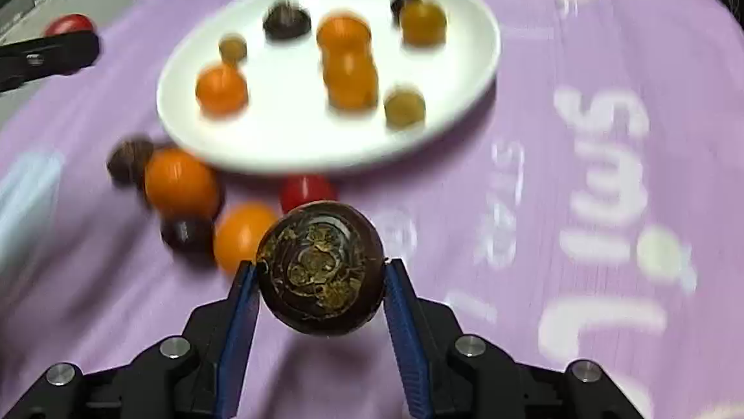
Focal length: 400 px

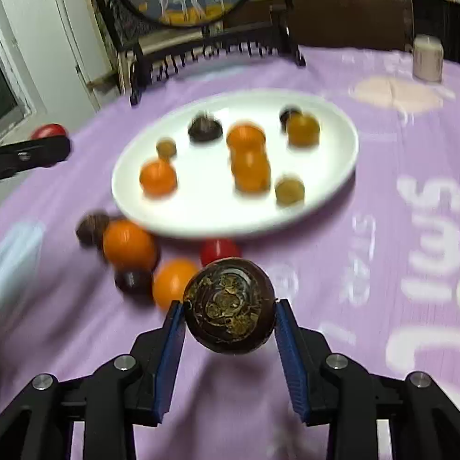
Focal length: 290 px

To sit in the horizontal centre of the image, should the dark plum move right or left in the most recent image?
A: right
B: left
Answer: A: right
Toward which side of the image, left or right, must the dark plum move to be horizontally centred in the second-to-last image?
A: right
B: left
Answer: A: right
